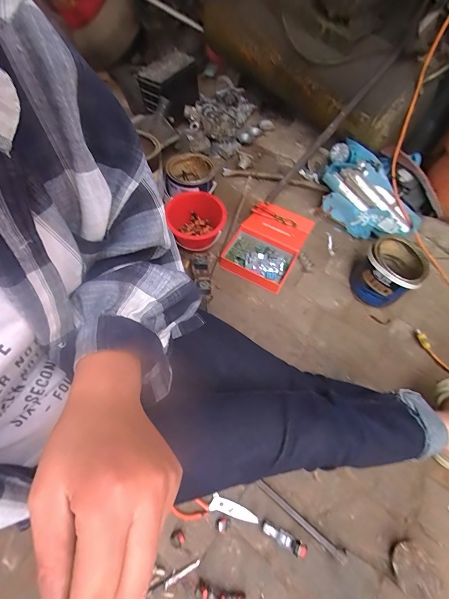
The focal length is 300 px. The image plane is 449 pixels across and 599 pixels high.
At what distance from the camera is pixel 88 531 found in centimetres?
14.3

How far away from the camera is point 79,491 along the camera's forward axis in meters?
0.150

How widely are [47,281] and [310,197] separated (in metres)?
1.070

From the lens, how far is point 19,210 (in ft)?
0.619

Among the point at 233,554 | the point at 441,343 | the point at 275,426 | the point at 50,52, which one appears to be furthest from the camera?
the point at 441,343

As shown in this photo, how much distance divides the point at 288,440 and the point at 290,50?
114.6 centimetres

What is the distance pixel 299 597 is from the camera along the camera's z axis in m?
0.574

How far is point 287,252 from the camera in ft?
3.130

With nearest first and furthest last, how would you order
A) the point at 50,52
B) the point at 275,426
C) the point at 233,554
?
the point at 50,52 → the point at 275,426 → the point at 233,554

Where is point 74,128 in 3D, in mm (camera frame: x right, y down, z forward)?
(-105, -119, 207)

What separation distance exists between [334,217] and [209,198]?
453 mm

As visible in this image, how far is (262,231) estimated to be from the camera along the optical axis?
39.42 inches

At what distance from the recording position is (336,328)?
33.60 inches

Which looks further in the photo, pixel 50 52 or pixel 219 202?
pixel 219 202

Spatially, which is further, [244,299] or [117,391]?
[244,299]

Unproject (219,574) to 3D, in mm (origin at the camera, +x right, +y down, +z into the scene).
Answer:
(-10, 548, 593)

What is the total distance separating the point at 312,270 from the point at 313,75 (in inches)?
24.87

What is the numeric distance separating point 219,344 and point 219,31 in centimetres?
137.8

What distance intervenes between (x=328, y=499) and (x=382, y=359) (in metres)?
0.376

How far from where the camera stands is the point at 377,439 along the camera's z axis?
486 mm

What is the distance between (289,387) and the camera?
1.696ft

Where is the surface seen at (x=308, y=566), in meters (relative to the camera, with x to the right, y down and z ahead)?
(0.171, 0.540, 0.602)

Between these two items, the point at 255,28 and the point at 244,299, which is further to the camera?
the point at 255,28
